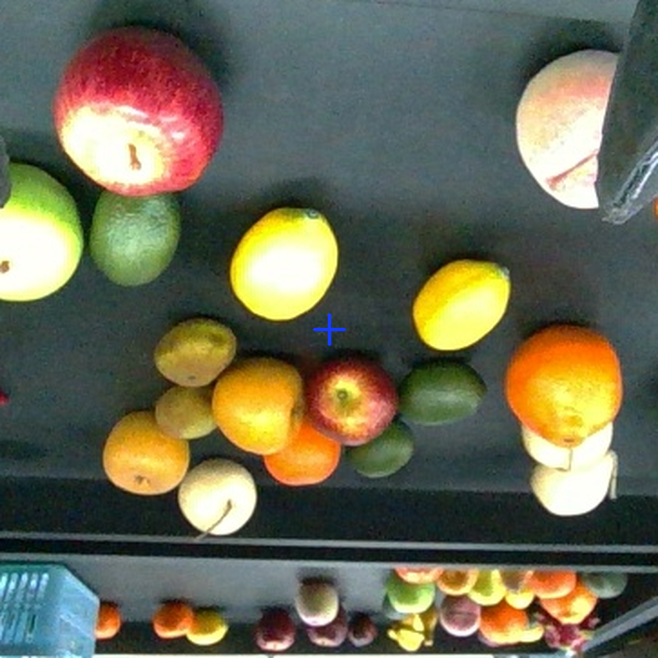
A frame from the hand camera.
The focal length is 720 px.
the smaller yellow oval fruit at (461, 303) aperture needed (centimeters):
8.2
